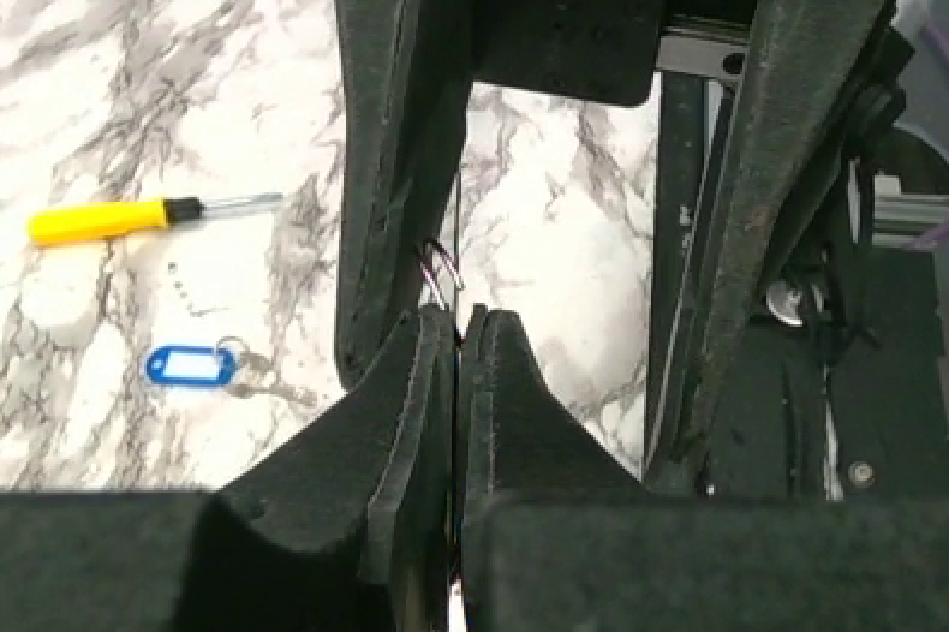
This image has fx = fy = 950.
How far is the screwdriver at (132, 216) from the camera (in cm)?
53.9
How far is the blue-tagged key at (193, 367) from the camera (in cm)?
51.2
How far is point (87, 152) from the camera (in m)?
0.59
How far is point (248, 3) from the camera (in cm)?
66.5
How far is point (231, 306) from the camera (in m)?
0.52
